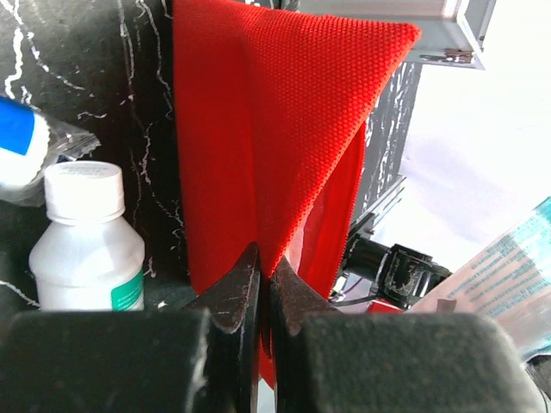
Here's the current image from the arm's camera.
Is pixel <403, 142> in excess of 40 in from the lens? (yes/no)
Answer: no
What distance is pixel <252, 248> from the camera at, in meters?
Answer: 0.136 m from the camera.
